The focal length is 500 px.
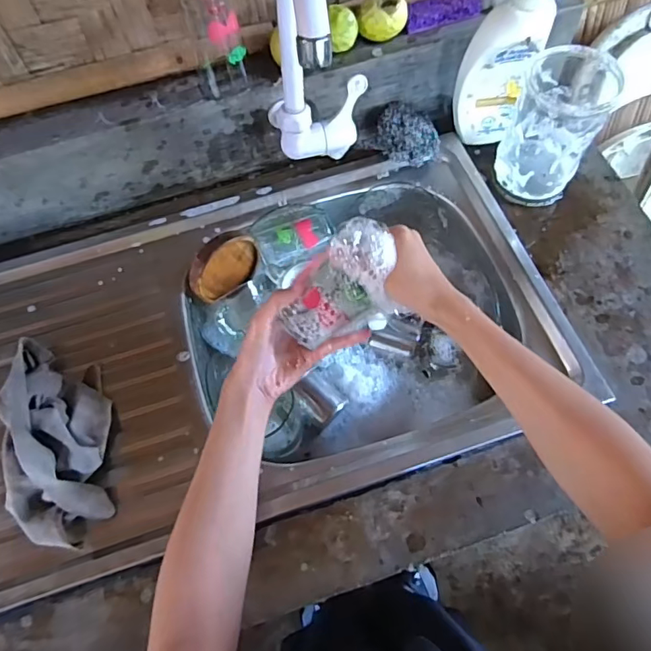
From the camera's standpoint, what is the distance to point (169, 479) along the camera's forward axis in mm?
514

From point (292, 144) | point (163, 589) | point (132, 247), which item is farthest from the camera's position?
point (132, 247)

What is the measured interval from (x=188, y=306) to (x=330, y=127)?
274 mm

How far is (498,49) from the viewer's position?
1.855ft

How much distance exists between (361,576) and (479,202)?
45.7cm

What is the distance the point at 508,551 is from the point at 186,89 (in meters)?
1.245

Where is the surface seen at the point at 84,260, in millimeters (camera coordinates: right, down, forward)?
(-310, -84, 641)

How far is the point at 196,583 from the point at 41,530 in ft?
0.725

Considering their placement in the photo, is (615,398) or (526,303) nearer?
(615,398)

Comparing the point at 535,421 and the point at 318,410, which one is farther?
the point at 318,410

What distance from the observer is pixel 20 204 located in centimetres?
61.9

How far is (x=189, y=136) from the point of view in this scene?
613mm

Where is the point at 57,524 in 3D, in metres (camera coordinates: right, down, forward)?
(-0.258, 0.191, 0.480)

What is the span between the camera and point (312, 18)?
32.1 cm

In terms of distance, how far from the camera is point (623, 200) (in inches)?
25.29

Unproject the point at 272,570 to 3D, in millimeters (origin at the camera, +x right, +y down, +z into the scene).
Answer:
(-51, 234, 479)

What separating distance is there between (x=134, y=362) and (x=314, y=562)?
29.6 centimetres

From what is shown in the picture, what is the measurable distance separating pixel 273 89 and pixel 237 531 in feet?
1.612

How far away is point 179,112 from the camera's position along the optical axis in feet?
1.918

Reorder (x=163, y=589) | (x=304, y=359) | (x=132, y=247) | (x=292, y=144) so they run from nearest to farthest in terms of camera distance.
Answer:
(x=163, y=589) → (x=304, y=359) → (x=292, y=144) → (x=132, y=247)

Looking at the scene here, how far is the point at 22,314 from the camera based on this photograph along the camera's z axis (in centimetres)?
61.1

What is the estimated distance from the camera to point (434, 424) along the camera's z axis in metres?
0.611

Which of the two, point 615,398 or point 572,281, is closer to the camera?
point 615,398
